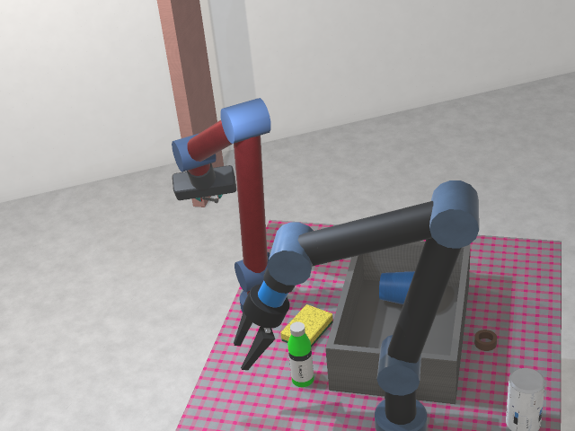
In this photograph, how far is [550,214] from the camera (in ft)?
11.77

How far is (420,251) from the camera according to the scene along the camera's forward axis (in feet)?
6.86

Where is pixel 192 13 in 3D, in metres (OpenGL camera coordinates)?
(-0.369, 0.785, -3.537)

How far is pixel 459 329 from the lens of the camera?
6.019 ft

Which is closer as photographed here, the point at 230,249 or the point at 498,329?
the point at 498,329

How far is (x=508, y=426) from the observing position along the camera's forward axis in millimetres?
1762

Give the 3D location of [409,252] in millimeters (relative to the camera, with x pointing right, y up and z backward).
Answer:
(281, -86, -2099)

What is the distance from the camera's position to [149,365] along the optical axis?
3.07 metres

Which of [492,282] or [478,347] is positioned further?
[492,282]

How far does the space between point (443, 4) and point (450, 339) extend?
2.51 meters

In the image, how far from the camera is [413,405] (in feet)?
5.71

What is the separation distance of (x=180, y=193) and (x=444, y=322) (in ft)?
2.24

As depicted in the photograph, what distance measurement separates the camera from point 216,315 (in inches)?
128.18

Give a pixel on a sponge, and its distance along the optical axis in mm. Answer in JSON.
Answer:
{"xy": [312, 321], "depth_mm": 2034}

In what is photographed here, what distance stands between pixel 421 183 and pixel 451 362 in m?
2.13

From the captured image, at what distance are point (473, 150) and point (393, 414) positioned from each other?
2458mm

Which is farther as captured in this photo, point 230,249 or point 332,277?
point 230,249

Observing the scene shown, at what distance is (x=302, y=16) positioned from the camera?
3960mm
